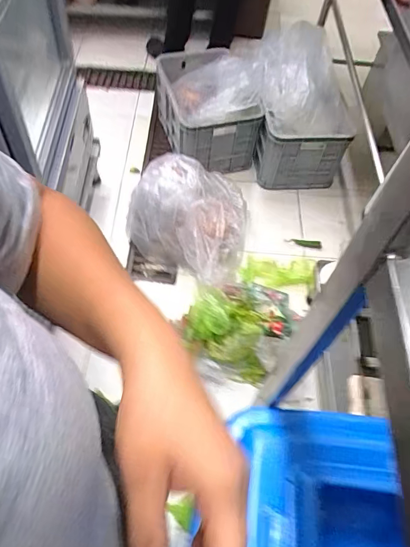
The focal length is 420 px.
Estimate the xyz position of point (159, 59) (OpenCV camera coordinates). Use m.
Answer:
(-0.225, -1.047, 2.057)

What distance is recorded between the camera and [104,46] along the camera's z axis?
2405 millimetres

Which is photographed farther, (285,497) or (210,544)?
(285,497)

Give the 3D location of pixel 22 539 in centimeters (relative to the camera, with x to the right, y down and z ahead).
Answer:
(-7.3, 10.7, 16.8)

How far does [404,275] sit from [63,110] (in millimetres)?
1485

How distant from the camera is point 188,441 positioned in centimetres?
21.9

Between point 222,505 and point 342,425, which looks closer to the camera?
point 222,505

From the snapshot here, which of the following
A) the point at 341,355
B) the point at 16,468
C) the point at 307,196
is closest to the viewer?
the point at 16,468

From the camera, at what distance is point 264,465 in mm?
549

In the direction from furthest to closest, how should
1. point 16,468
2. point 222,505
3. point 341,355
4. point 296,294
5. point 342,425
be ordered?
point 296,294 > point 341,355 > point 342,425 > point 222,505 > point 16,468

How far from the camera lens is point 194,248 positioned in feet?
5.199

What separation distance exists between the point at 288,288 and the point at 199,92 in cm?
88.6

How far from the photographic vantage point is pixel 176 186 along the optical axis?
164.4 cm

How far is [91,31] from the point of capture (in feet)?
7.932

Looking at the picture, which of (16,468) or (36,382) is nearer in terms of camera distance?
(16,468)

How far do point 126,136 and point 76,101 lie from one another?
56.0 cm

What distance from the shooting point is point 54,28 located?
127.4 cm

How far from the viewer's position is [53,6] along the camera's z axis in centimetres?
120.1

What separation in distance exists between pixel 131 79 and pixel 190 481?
91.58 inches

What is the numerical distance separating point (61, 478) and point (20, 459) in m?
0.024

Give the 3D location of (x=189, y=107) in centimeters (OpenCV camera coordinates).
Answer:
(-6.9, -72.3, 183.4)

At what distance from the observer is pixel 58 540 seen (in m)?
0.188

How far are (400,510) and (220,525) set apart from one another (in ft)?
1.363
